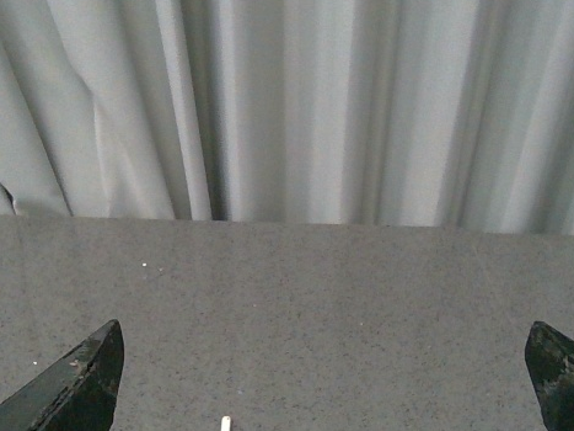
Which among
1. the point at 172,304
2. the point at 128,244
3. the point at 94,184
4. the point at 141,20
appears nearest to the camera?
the point at 172,304

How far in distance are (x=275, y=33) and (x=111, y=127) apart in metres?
0.242

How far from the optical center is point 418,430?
399 millimetres

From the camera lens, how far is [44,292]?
21.71 inches

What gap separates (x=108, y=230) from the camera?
665 mm

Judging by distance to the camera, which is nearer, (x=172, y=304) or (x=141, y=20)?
(x=172, y=304)

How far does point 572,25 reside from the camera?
544 millimetres

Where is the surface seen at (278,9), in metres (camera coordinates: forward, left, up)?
(0.589, 0.011, 0.247)

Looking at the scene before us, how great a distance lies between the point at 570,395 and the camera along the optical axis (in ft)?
0.283

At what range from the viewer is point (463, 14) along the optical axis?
0.552 metres

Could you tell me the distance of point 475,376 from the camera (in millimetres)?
450

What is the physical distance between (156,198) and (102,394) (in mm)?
625

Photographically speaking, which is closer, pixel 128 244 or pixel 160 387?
pixel 160 387

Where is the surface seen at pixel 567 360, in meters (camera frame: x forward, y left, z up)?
(0.088, -0.050, -0.026)

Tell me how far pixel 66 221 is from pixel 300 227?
33.2 cm

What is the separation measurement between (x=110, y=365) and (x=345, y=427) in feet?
1.159

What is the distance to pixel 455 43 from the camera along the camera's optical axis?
0.570m

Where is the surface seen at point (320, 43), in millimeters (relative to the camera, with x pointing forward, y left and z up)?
(594, -40, 207)

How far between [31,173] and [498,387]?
0.626m

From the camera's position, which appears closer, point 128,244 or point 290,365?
point 290,365

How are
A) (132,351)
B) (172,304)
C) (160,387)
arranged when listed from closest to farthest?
(160,387), (132,351), (172,304)

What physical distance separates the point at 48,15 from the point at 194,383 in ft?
1.504

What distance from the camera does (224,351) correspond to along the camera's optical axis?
475 millimetres
